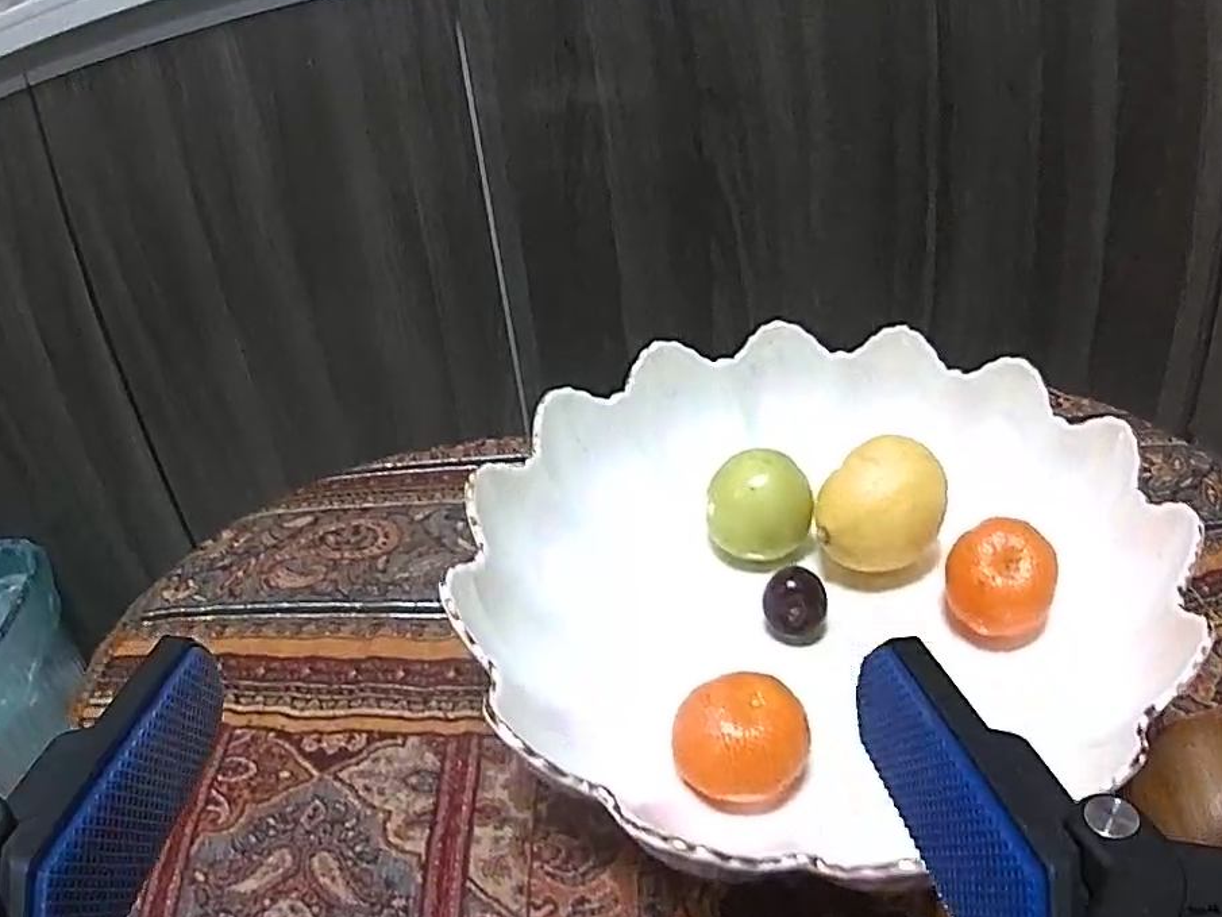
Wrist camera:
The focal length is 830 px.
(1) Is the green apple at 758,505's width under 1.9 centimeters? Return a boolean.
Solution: false
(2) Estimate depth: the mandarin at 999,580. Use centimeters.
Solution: about 27.7 centimeters
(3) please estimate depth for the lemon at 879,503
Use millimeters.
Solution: about 312 millimeters
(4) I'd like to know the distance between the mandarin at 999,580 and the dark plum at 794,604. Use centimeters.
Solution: about 8.2 centimeters
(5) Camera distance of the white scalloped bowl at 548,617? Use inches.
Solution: about 12.5 inches
